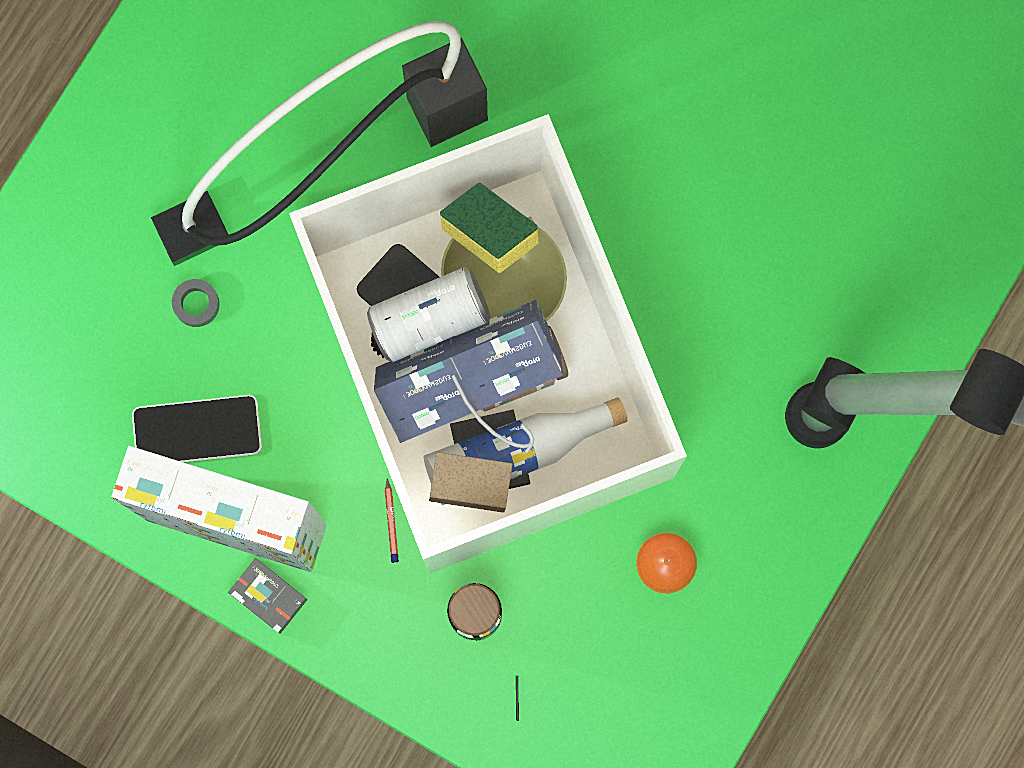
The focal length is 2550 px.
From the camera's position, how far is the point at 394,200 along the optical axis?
111.47 inches

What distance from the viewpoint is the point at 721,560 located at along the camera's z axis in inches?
114.56

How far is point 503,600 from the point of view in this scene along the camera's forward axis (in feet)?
9.524

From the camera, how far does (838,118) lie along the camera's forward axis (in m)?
2.984

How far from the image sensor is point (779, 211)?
296.8cm

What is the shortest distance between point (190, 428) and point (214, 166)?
314 millimetres

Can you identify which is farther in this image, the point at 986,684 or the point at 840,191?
the point at 986,684

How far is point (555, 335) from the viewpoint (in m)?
2.944

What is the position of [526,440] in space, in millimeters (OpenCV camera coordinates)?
(16, 63, 2849)

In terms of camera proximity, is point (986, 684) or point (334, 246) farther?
point (986, 684)

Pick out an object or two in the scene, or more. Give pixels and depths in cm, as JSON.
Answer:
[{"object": "sponge", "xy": [489, 227], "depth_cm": 281.2}, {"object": "phone", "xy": [199, 428], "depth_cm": 292.2}]

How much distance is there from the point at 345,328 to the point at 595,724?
1.760 feet

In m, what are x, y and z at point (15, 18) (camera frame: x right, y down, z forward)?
(-0.707, -0.521, 3.631)

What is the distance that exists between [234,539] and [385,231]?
1.491 feet

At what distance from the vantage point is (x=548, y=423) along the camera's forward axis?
2.859 m

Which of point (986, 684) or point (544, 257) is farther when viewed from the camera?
point (986, 684)

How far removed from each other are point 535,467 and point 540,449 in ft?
0.080

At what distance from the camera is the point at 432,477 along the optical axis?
2.783 m
